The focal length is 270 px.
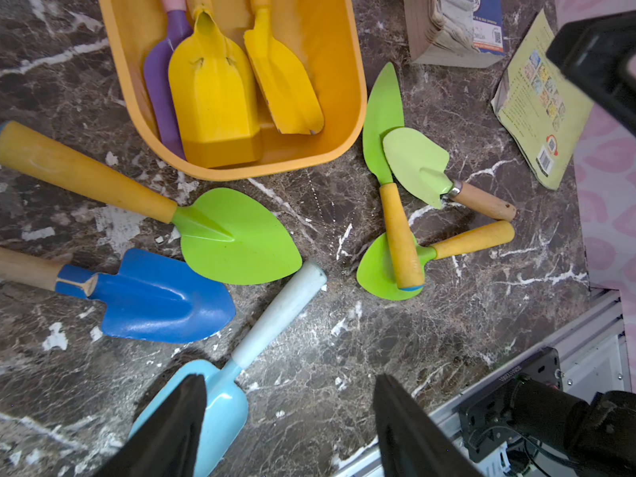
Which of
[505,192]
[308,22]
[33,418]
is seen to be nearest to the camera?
[33,418]

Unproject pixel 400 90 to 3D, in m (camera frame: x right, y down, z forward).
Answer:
(0.091, -0.157, 0.312)

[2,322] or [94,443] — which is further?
[94,443]

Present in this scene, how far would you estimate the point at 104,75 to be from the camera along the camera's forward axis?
18.1 centimetres

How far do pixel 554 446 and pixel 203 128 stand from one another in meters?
0.475

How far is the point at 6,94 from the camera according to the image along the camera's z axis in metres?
0.156

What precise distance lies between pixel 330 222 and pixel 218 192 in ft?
0.368

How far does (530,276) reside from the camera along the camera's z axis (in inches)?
16.72

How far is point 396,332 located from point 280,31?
30.8cm

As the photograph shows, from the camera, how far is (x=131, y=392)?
0.191 meters

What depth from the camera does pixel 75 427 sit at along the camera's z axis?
17.4 centimetres

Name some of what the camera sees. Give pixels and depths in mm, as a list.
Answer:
- blue shovel (164, 296): 197 mm
- green shovel (243, 235): 226 mm

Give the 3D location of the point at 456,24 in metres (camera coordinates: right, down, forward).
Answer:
(0.142, -0.209, 0.294)

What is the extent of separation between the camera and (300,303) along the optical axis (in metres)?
0.231

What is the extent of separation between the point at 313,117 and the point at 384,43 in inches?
5.42

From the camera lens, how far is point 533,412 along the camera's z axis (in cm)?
34.7

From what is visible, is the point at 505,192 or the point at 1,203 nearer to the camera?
the point at 1,203

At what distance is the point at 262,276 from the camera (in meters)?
0.229
